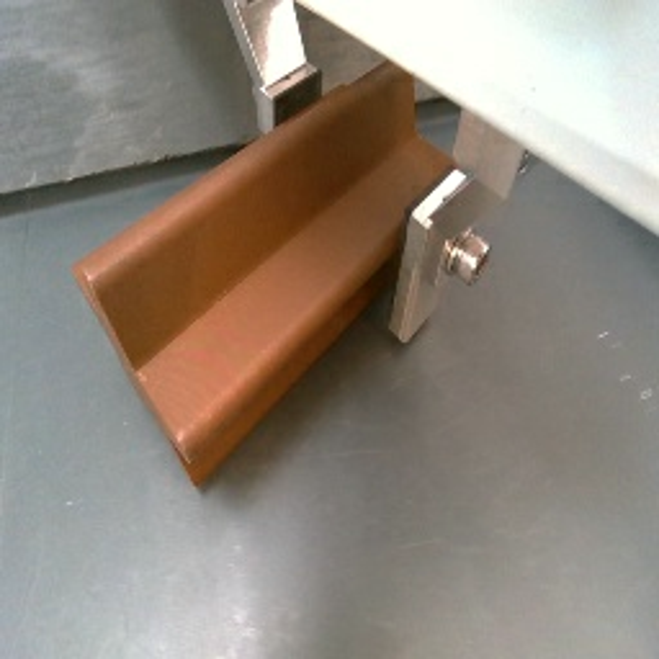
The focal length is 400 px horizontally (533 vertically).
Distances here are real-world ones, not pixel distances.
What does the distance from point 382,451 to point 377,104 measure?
8.4 cm

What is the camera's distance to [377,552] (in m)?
0.107

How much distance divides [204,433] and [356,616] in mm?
51

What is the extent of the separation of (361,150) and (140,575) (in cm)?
11.5

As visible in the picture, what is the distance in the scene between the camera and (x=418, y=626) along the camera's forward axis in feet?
0.325

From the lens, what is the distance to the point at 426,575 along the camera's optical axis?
0.104 metres

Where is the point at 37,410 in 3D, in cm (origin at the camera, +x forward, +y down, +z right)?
(12.3, 1.8, -8.8)

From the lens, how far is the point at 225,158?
180 mm

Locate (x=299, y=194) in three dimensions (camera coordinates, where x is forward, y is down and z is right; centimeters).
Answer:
(12.3, -3.2, -0.7)

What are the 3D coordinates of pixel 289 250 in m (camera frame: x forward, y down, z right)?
(0.123, -0.019, -0.010)

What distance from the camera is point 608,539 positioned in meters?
0.110

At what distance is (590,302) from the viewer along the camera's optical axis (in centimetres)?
15.0

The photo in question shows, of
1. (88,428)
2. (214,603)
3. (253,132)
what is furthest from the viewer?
(253,132)

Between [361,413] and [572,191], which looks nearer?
[361,413]

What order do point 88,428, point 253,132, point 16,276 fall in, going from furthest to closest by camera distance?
point 253,132, point 16,276, point 88,428

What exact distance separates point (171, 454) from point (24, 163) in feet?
0.370

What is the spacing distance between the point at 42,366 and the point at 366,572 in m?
0.113

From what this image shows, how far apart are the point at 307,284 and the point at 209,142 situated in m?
0.088

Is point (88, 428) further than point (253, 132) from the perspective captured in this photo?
No

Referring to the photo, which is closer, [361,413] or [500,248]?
[361,413]

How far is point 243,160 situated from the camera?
11.3 cm

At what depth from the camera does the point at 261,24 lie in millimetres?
137

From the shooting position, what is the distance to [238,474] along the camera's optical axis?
0.115 m
